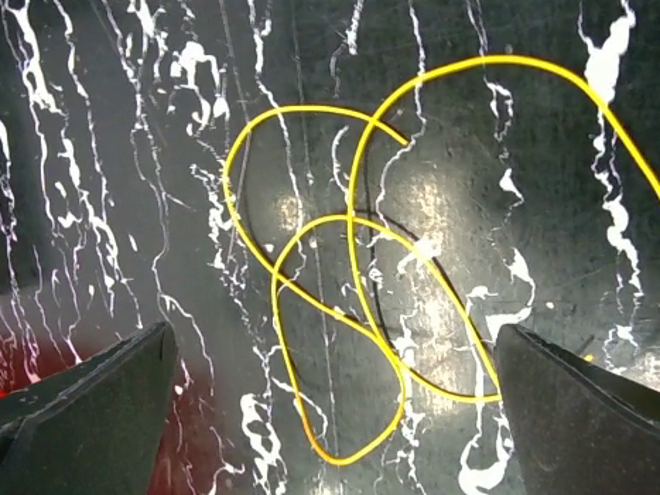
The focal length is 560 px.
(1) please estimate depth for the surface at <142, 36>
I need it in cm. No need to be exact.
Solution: ~29 cm
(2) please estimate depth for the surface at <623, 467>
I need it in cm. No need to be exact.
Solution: ~8 cm
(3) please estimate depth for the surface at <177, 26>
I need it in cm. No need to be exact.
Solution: ~28 cm
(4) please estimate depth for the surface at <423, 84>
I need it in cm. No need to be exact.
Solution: ~22 cm
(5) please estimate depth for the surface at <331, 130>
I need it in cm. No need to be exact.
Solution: ~25 cm
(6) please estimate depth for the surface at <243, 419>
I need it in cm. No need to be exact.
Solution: ~32 cm
